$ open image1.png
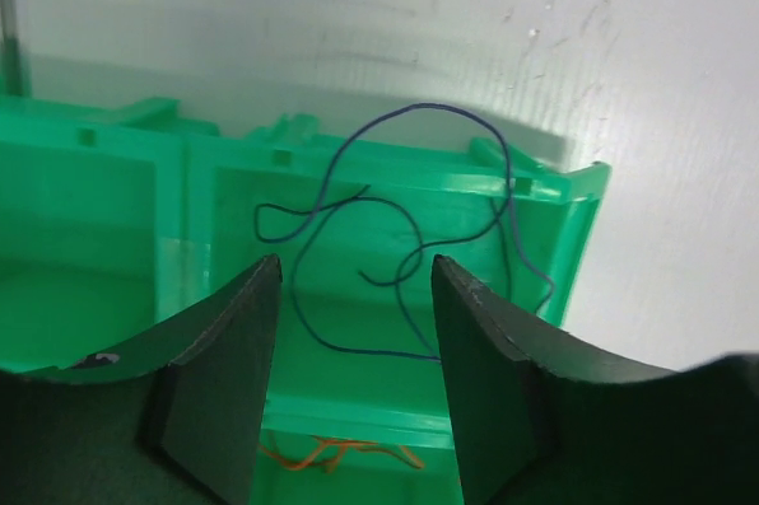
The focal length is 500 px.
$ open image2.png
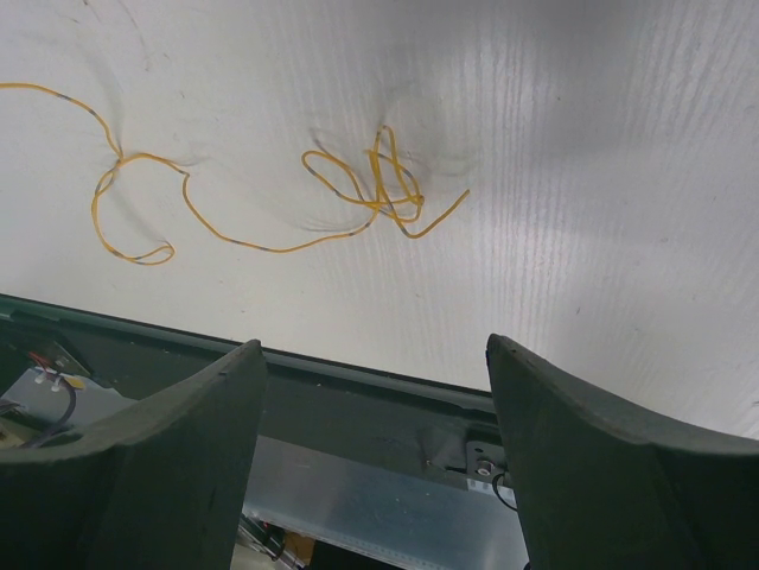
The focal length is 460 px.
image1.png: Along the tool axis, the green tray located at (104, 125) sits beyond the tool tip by 5.5 cm.
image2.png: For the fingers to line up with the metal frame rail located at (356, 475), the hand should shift 2.5 cm to the left.
